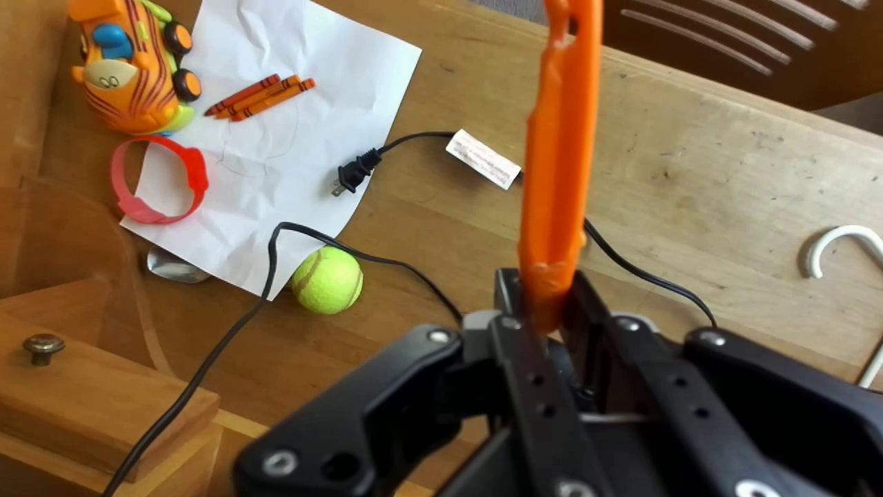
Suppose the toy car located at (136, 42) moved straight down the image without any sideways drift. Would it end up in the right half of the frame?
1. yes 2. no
2.

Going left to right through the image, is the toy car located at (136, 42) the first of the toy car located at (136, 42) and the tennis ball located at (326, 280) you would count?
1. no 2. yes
2.

